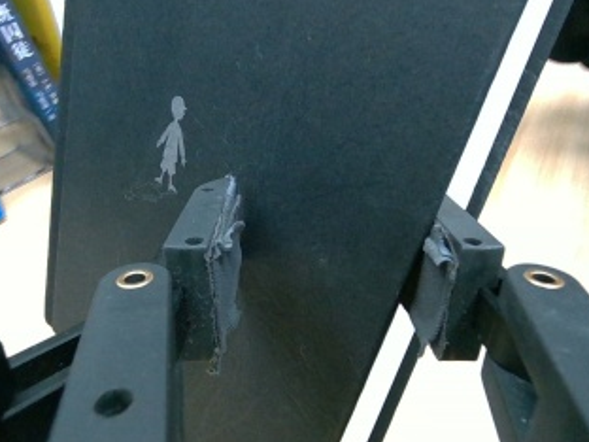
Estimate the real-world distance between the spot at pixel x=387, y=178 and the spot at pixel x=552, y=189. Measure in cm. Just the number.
24.7
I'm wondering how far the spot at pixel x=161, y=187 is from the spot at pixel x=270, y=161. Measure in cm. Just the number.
4.2
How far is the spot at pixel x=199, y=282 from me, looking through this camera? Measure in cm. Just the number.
7.8
